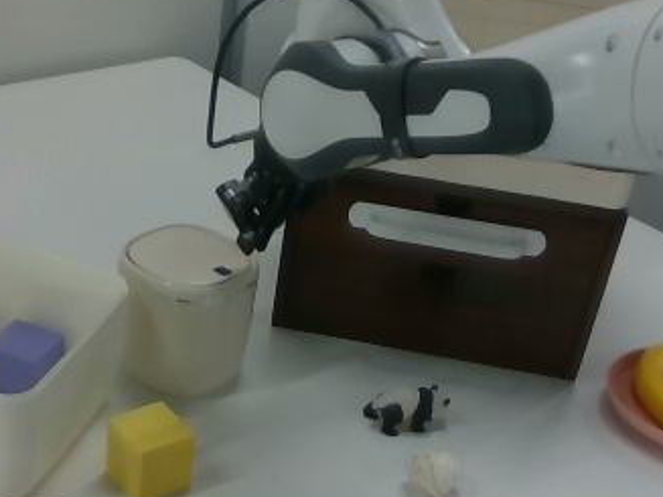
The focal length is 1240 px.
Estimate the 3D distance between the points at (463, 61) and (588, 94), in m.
0.089
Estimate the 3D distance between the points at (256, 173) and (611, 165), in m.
0.408
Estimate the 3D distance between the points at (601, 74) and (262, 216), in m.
0.460
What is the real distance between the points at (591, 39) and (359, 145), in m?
0.179
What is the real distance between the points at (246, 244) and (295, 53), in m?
0.324
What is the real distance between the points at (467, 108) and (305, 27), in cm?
24.6
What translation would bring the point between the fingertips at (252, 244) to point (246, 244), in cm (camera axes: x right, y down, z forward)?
-0.7, 0.2, -2.0
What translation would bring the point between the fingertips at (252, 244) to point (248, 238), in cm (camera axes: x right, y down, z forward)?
-0.5, -0.3, -2.7
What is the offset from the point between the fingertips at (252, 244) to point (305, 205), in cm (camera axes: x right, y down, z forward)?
5.0, -3.4, -3.2
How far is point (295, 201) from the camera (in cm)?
117.5
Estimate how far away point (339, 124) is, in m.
0.882
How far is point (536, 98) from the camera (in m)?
0.768
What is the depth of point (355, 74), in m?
0.864
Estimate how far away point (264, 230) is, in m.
1.221
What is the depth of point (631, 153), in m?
0.760
